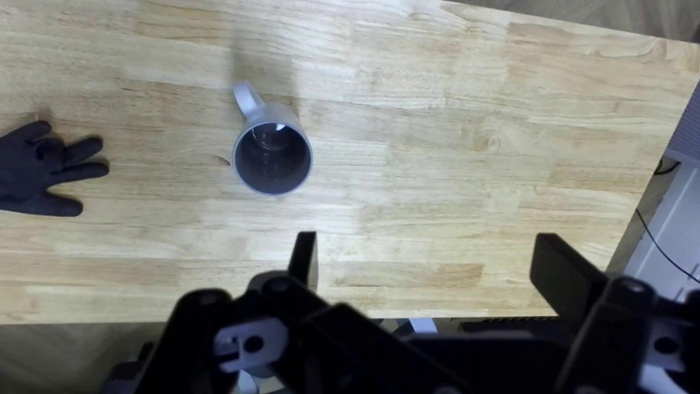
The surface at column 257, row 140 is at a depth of 52.2 centimetres.
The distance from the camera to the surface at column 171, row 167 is 53.5 centimetres.
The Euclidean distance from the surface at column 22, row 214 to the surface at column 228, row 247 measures 26.5 centimetres.
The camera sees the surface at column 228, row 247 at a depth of 60.3 centimetres.
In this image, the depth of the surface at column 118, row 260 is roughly 58.0 centimetres.
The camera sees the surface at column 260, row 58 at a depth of 49.6 centimetres.
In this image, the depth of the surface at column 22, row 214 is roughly 52.8 centimetres.
